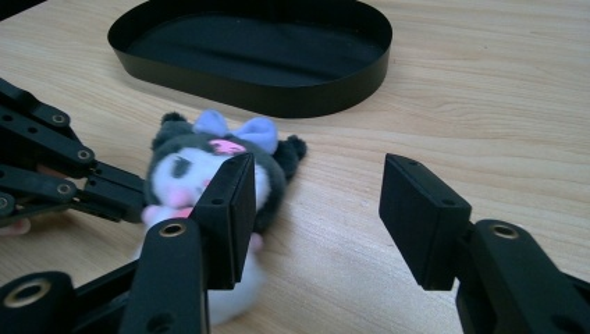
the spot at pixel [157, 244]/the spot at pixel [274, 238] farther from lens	the spot at pixel [274, 238]
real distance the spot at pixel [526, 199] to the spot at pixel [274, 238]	14.6 centimeters
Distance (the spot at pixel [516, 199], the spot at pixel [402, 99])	10.7 centimeters
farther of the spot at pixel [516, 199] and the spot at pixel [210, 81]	the spot at pixel [210, 81]
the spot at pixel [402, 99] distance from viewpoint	24.0 centimeters
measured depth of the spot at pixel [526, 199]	17.2 centimeters
